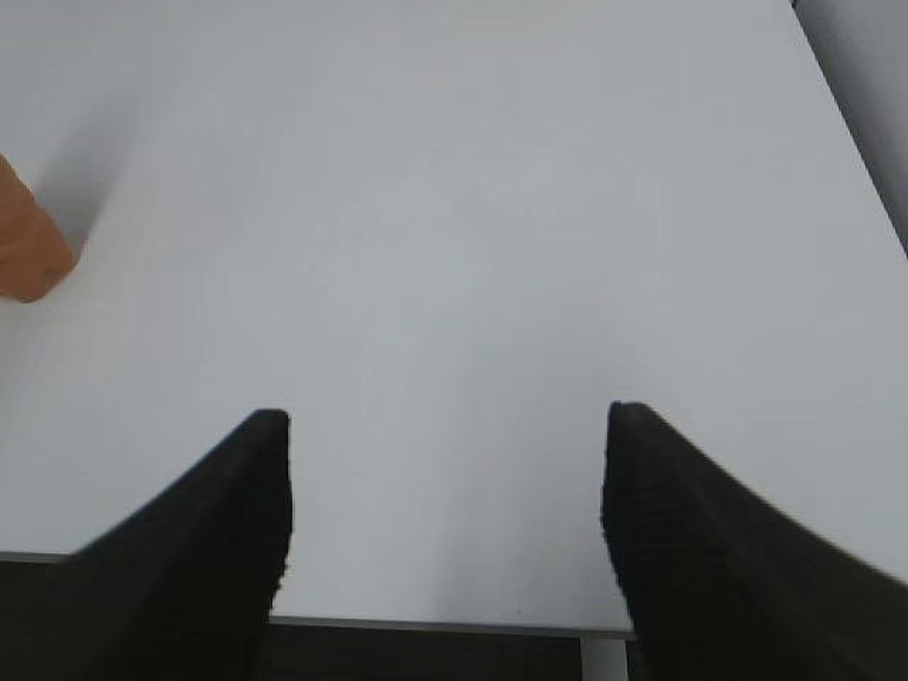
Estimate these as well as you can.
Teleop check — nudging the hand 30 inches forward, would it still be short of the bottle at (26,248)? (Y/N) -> N
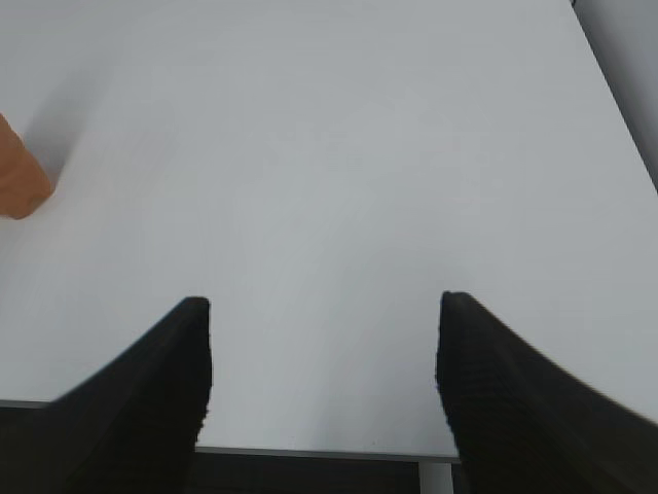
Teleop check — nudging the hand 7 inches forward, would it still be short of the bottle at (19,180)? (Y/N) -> Y
